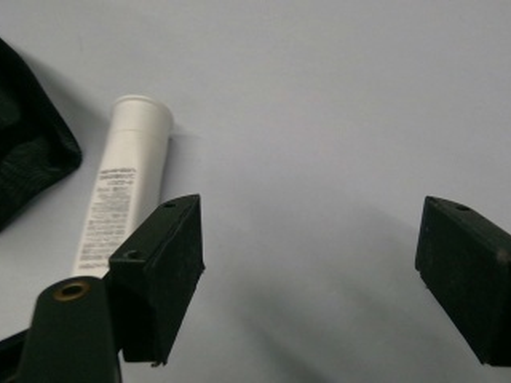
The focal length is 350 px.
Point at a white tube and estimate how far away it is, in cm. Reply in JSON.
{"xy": [125, 198], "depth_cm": 12.1}
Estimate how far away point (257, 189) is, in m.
0.148
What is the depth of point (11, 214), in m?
0.140
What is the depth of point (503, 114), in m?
0.163
